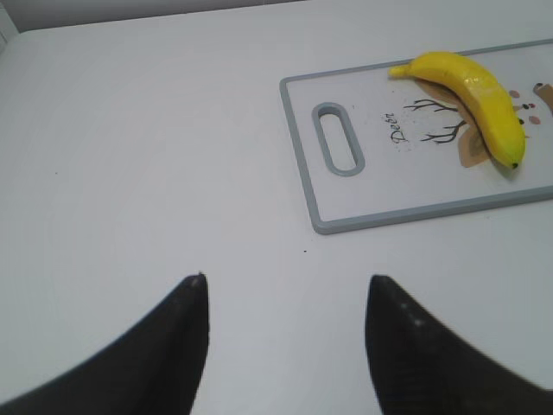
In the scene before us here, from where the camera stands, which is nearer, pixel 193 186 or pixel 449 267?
pixel 449 267

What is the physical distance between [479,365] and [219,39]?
0.593m

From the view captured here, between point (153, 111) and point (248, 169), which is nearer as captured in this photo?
point (248, 169)

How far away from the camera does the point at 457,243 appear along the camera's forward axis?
14.96 inches

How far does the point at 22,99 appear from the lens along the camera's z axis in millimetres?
548

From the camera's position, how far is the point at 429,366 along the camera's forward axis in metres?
0.076

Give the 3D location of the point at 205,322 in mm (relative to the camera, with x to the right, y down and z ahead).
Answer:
(-20, 35, 115)

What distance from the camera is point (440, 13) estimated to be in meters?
0.597

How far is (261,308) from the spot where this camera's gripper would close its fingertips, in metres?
0.243

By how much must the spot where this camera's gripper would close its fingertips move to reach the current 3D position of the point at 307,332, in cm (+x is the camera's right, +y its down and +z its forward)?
(2.0, 7.8, 22.0)

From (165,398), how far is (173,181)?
0.378m

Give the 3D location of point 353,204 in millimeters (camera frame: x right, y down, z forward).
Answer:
(72, 10, 406)

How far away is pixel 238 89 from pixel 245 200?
17.4cm

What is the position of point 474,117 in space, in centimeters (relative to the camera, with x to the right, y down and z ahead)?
(20.4, -8.0, 44.6)

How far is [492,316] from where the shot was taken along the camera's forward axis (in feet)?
1.110

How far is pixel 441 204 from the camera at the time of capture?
1.310 ft

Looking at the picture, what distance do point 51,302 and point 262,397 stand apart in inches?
7.96

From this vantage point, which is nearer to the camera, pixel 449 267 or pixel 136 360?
pixel 136 360

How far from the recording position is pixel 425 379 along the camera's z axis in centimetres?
7.7

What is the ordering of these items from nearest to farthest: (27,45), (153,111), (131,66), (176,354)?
1. (176,354)
2. (153,111)
3. (131,66)
4. (27,45)

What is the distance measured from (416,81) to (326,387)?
36.1 centimetres

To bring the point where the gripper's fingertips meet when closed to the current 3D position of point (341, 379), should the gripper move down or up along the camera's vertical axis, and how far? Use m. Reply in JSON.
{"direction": "down", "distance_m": 0.105}

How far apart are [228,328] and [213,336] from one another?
0.043ft

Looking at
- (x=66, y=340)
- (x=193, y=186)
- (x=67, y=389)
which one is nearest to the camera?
(x=67, y=389)

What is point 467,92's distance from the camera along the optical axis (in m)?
0.455

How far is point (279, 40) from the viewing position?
0.588m

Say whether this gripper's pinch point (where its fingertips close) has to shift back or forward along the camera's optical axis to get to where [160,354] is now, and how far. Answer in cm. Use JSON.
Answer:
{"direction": "back", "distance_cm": 4.1}
